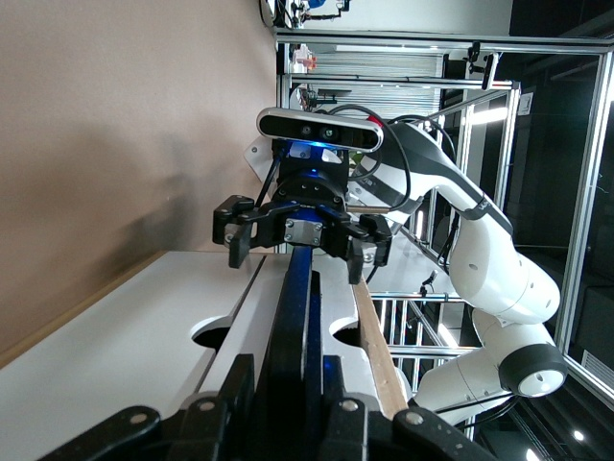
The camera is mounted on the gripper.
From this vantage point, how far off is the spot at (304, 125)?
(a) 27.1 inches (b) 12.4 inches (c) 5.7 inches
(b) 12.4 inches
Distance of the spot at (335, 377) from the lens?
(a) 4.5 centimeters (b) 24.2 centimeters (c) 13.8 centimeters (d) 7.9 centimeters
(c) 13.8 centimeters
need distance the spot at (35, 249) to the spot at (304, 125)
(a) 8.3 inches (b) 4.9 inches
(a) 8.3 inches
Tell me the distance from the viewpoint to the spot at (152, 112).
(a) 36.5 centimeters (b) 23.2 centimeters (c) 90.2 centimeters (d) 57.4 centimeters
(a) 36.5 centimeters
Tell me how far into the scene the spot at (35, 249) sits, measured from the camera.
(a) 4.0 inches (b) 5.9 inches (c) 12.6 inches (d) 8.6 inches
(d) 8.6 inches
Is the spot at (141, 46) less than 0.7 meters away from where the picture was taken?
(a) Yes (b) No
(a) Yes
